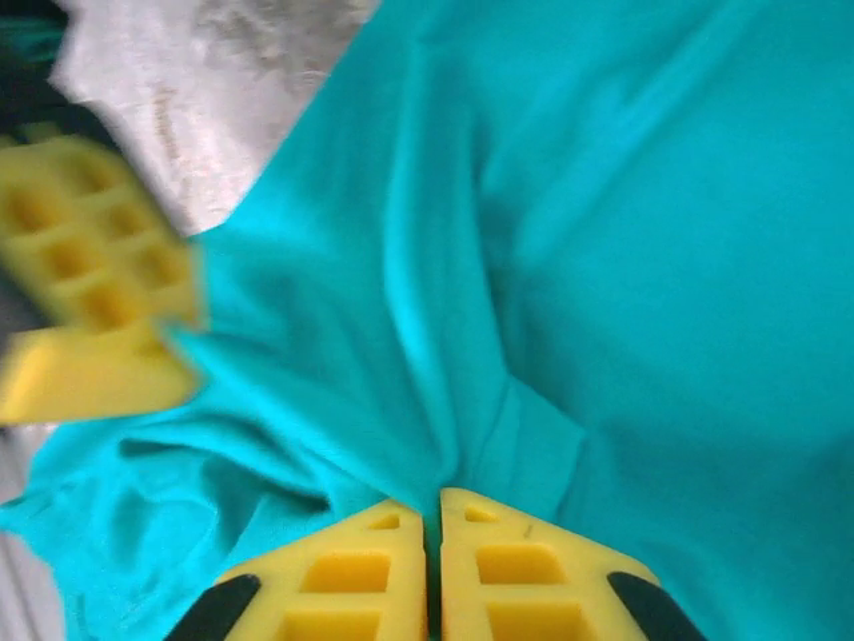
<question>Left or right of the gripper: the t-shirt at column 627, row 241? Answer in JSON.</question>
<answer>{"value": "right"}</answer>
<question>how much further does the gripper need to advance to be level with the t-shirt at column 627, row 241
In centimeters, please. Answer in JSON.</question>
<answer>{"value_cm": 8.3}</answer>
